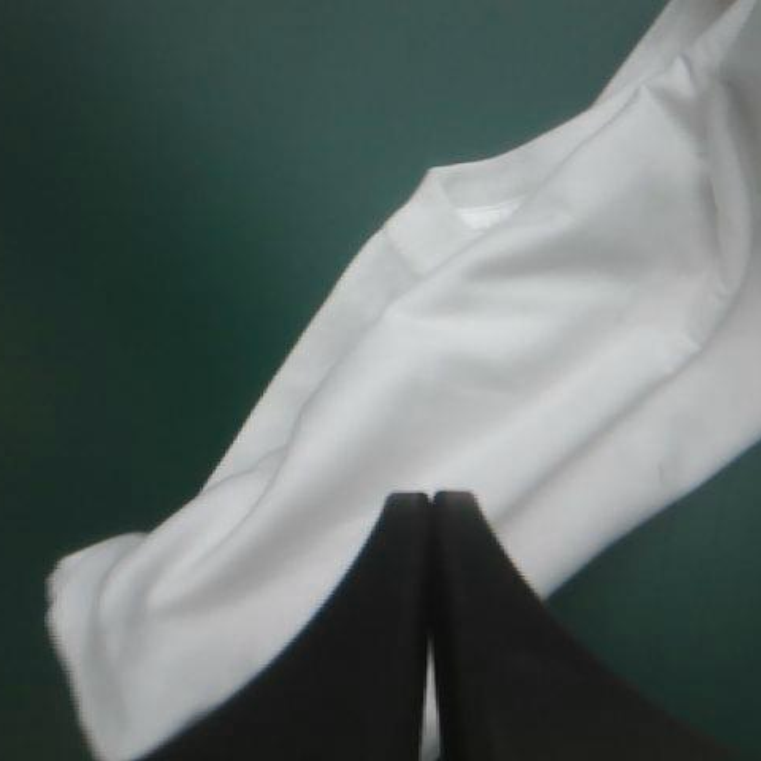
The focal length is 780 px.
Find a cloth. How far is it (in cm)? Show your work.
Position in the image: (592, 308)
Edges: (398, 209), (626, 531)
Size in the image = √((626 − 398)² + (531 − 209)²) = 395 px
Physical size ≈ 13.1 cm
Depth = focal length × physical size / size in the image = 780 × 13.1 / 395 = 25.9 cm
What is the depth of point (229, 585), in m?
0.266
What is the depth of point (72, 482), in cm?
28.4
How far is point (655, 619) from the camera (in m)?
0.262
